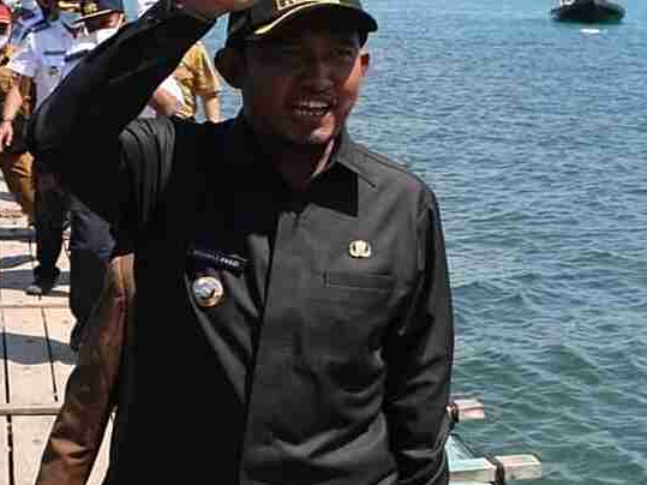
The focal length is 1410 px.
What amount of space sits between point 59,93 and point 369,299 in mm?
786

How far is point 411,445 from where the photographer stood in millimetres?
3213

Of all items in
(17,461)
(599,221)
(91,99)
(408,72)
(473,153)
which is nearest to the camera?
(91,99)

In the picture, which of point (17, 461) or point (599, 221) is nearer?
point (17, 461)

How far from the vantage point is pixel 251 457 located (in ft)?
9.89

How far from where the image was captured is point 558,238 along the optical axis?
20695 millimetres

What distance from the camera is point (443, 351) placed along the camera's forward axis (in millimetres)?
3226

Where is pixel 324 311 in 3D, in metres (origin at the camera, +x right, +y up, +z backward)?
(0.00, -0.15, -2.97)

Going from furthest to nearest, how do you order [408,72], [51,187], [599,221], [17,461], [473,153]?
[408,72] → [473,153] → [599,221] → [51,187] → [17,461]

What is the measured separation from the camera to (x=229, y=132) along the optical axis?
122 inches

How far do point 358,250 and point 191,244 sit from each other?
359 millimetres

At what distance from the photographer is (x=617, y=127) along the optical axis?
35482mm

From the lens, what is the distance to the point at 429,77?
50314 mm

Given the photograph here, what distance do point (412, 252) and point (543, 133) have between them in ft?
102

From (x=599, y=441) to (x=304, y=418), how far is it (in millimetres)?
9438

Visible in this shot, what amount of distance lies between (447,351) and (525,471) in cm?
633

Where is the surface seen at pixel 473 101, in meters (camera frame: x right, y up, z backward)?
(4.37, 4.12, -41.44)

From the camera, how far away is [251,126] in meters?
3.07

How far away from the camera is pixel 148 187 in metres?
3.06

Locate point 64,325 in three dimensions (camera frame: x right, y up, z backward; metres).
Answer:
(-1.85, -0.59, -9.96)

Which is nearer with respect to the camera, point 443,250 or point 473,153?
point 443,250

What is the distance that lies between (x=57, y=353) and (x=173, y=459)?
20.7ft
